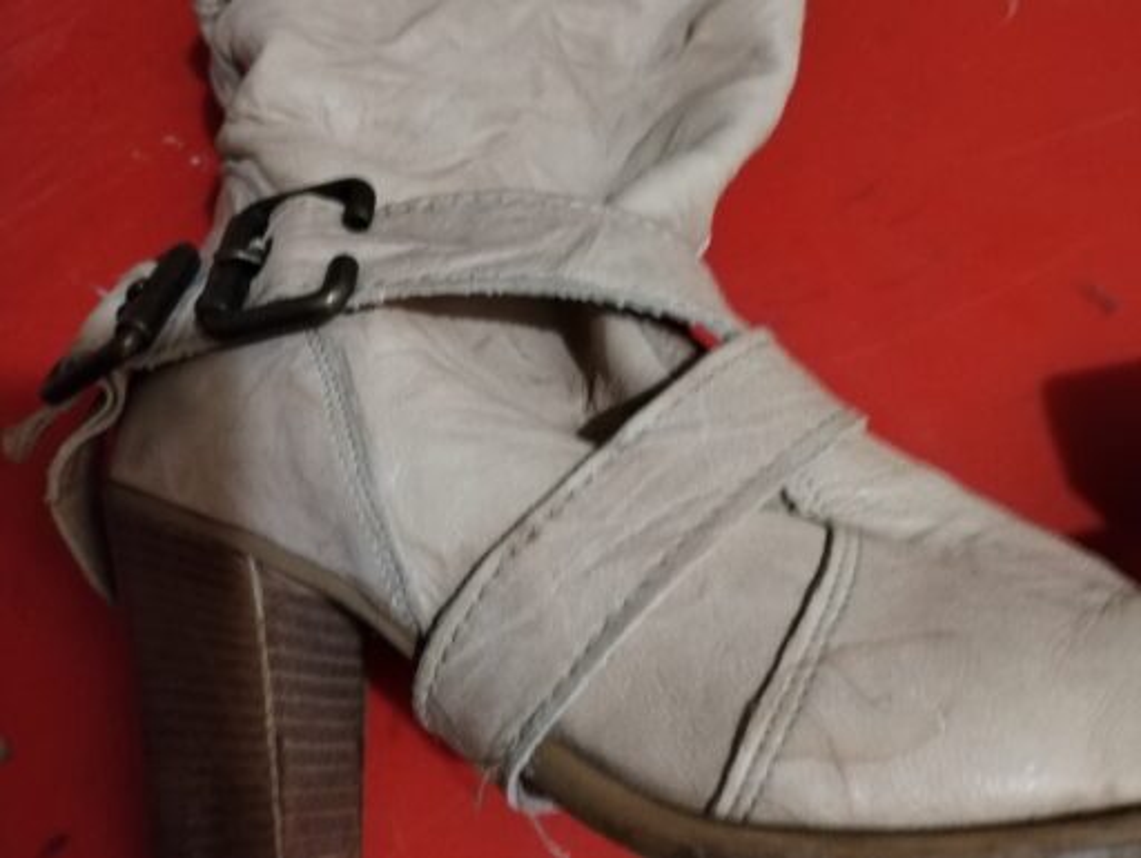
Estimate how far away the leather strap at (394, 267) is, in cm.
20.3
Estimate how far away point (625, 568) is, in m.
0.171
